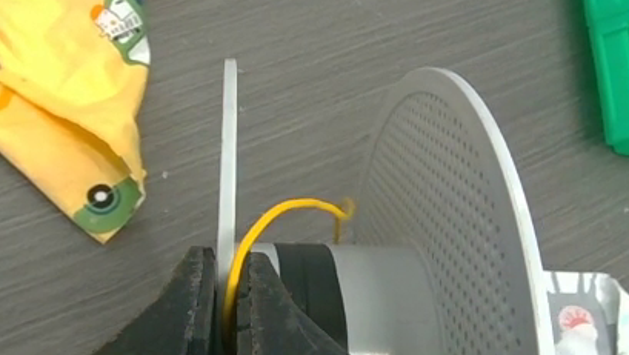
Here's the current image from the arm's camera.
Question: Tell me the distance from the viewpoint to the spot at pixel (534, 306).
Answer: About 5.5 inches from the camera.

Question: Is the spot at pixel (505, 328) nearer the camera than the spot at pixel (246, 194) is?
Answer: Yes.

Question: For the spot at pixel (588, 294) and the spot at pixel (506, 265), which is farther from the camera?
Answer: The more distant is the spot at pixel (588, 294).

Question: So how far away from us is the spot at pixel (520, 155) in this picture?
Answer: It's roughly 22.3 inches from the lens.

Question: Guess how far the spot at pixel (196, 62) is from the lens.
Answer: The depth is 20.4 inches.

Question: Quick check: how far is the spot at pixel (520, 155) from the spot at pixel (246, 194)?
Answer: Roughly 9.2 inches in a straight line.

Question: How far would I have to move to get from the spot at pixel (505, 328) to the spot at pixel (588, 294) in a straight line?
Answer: Roughly 16.0 inches in a straight line.

